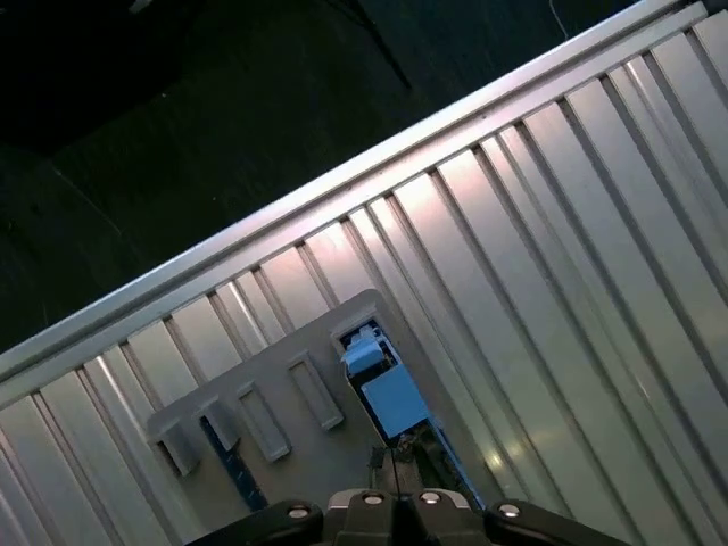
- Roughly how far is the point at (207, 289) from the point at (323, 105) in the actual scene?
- About 936 millimetres.
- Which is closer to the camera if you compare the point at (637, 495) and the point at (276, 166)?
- The point at (637, 495).
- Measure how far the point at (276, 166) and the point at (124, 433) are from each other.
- About 910 millimetres.
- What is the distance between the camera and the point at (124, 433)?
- About 348 millimetres.
